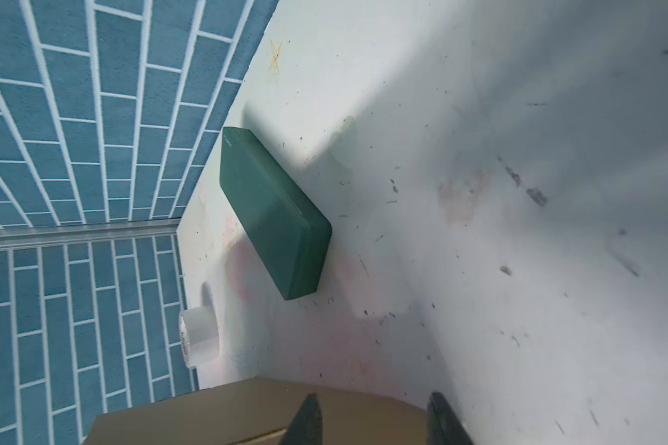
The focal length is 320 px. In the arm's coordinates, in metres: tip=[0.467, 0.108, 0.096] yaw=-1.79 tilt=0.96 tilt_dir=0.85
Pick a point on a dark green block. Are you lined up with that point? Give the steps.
Dark green block: pixel (288, 229)
Where the gripper would land if lowered straight down: (503, 340)
Gap right in the image ≈ -0.156 m
Gap up in the image ≈ 0.041 m
Image right, in the arm's axes = (cos(yaw), sin(yaw)) = (cos(-1.79), sin(-1.79)) = (-0.217, -0.976)
Image up, in the arm's axes = (-sin(yaw), cos(yaw)) = (0.976, -0.217)
Move = gap right × image right + gap up × image up = -0.156 × (-0.217, -0.976) + 0.041 × (0.976, -0.217) = (0.074, 0.143) m
Goal = tip + move = (0.467, 0.108) + (0.074, 0.143) = (0.541, 0.251) m
Distance to move = √(0.074² + 0.143²) = 0.161 m
Lined up (within 0.02 m)? 0.161 ≥ 0.02, so no
